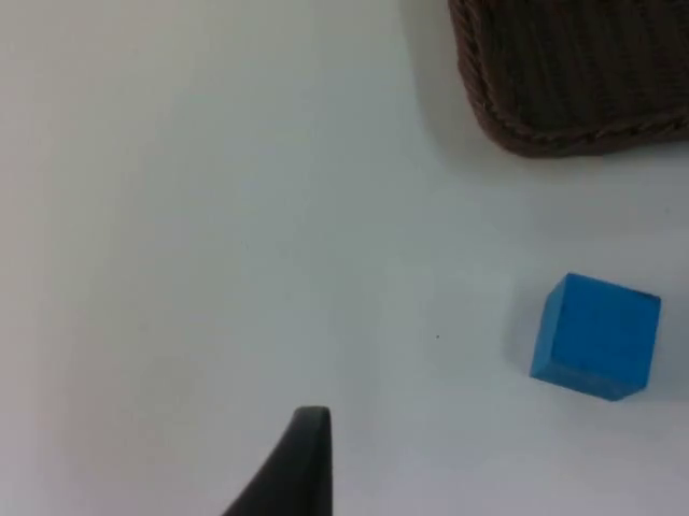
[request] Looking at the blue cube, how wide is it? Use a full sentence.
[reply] To grasp the blue cube, the gripper must open about 5.9 centimetres.
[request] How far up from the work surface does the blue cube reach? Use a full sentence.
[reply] In this pose, the height of the blue cube is 4.9 centimetres.
